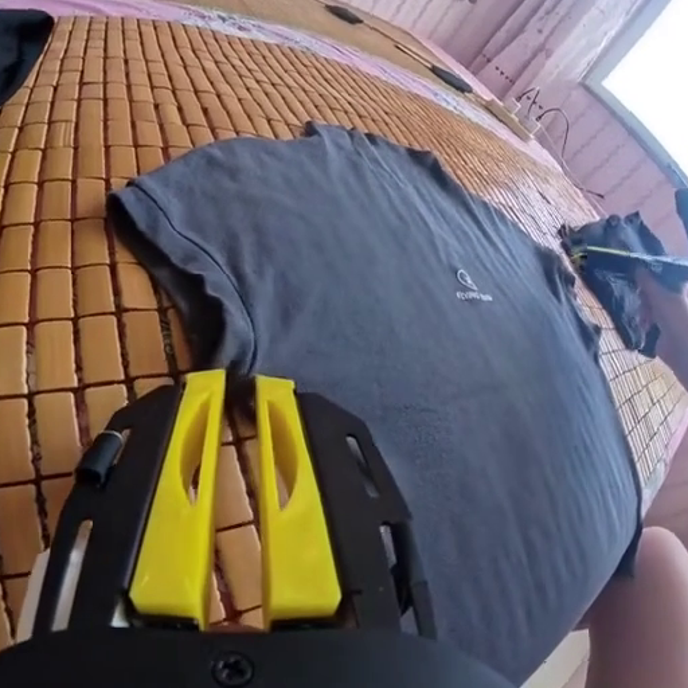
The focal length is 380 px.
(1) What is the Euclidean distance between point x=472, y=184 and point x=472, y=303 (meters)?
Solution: 0.355 m
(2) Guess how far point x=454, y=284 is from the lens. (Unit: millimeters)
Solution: 419 mm
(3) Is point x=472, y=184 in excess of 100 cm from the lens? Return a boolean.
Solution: False
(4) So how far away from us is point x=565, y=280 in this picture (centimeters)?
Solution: 61.8 cm
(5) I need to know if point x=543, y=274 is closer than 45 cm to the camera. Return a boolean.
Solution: False
